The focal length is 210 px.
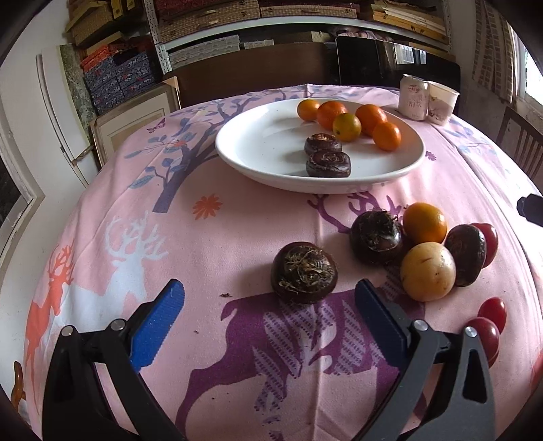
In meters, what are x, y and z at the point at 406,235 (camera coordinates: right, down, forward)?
(0.109, 0.010, 0.138)

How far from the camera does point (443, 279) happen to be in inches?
3.59

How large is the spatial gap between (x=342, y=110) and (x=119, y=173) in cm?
36.7

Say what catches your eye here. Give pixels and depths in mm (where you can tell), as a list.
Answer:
- yellow fruit [426,271]: 97 mm
- loose dark chestnut [303,273]: 116 mm
- wooden chair [523,142]
- white oval plate [257,149]: 251 mm
- dark fruit [467,254]

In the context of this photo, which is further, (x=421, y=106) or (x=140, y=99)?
(x=140, y=99)

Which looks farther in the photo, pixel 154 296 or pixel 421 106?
pixel 421 106

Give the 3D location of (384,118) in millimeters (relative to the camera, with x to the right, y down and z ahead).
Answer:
(152, -138, 219)

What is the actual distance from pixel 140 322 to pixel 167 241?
0.401 ft

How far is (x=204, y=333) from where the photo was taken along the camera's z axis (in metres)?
0.121

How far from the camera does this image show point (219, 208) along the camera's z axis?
198 millimetres

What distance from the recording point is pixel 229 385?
9.6 cm

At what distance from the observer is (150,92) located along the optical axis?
837 mm

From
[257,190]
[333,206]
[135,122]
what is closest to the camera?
[333,206]

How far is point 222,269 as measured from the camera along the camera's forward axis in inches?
5.99

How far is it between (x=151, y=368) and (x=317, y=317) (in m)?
0.121

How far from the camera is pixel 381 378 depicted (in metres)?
0.084

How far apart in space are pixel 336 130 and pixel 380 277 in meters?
0.184

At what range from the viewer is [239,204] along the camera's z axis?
0.647 feet
